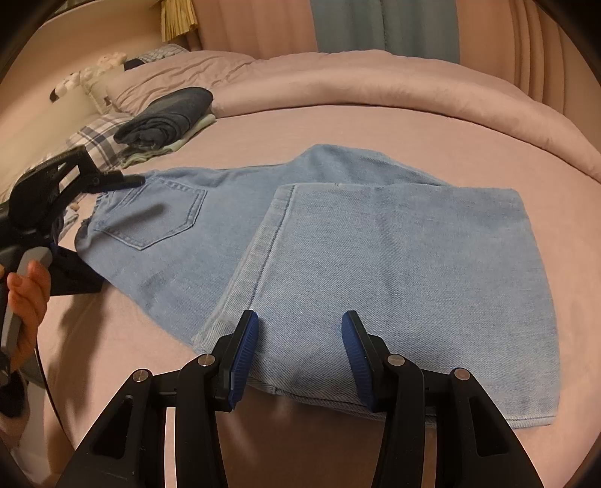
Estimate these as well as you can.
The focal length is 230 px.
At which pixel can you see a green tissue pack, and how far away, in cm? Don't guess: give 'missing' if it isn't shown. missing
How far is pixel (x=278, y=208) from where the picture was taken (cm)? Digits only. 17.6
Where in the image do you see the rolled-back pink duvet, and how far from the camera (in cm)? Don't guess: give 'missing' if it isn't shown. (x=376, y=86), 34.7 centimetres
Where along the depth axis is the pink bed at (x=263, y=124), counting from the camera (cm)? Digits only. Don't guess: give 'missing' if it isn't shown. 38.1
